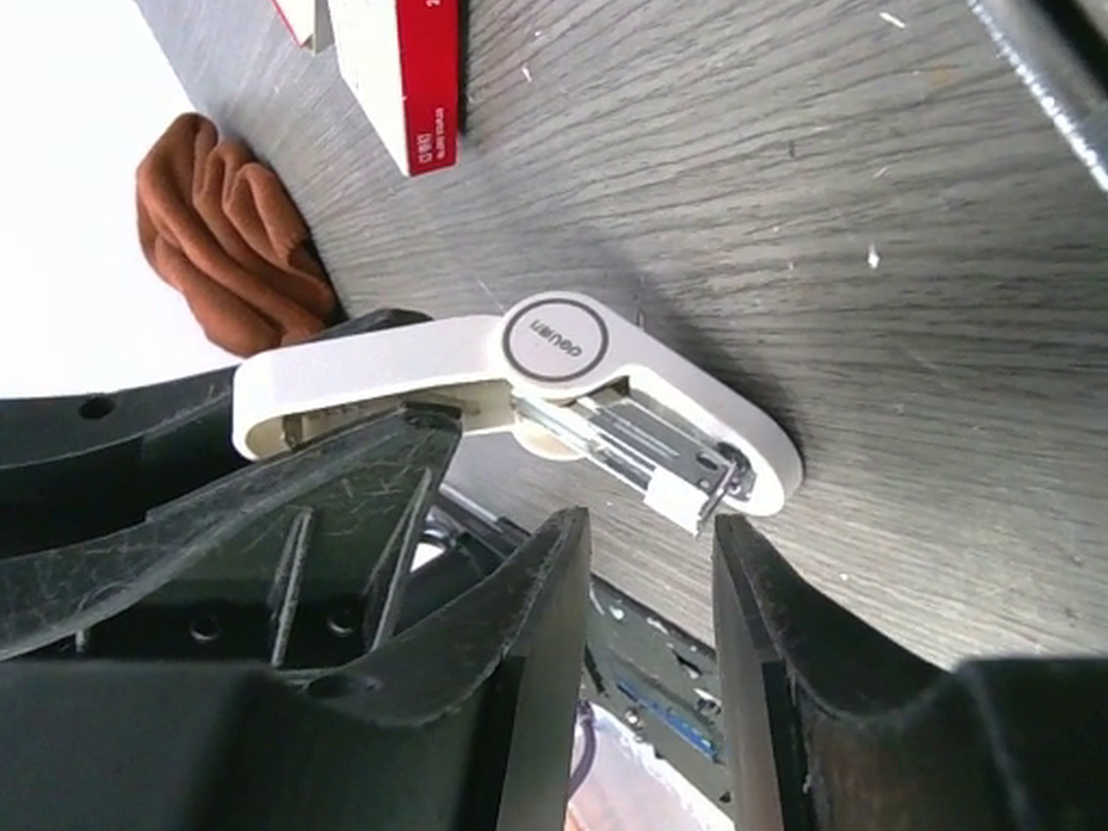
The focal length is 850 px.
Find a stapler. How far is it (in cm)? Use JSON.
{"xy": [560, 372], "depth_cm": 16.6}
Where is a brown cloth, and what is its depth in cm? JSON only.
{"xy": [221, 227], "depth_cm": 46.2}
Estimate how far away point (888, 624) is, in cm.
17.1
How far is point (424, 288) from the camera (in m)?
0.33
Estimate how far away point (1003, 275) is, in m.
0.11
